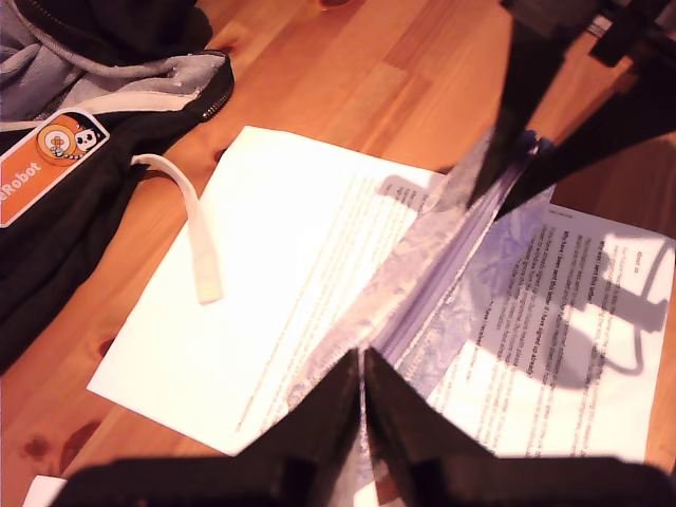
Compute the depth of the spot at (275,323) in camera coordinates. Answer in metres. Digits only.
0.294

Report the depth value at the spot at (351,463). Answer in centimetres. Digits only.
10.9

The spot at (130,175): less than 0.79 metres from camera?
Yep

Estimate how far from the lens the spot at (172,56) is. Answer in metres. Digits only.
0.366

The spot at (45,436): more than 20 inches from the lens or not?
Nope

